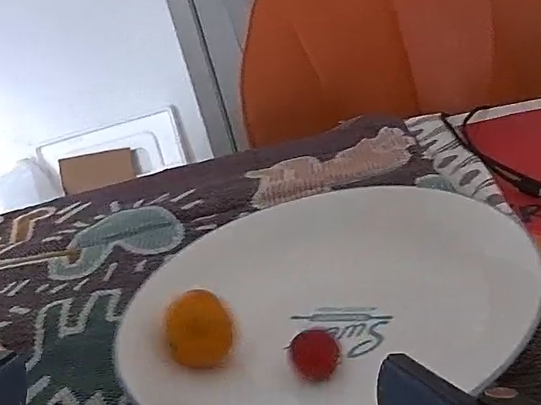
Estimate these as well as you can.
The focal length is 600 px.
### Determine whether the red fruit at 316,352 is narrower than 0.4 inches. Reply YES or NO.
NO

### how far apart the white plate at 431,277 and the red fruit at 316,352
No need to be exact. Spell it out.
three inches

